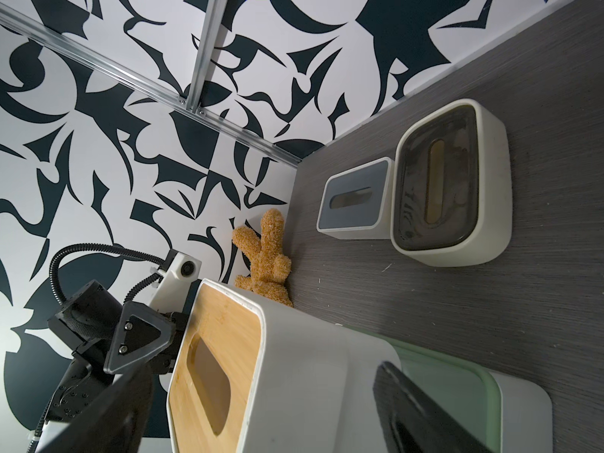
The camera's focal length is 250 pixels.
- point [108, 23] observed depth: 52.9 cm.
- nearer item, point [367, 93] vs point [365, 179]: Point [365, 179].
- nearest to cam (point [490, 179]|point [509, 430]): Point [509, 430].
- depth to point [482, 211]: 30.7 cm.
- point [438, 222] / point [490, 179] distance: 6.7 cm.
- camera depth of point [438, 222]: 34.7 cm.
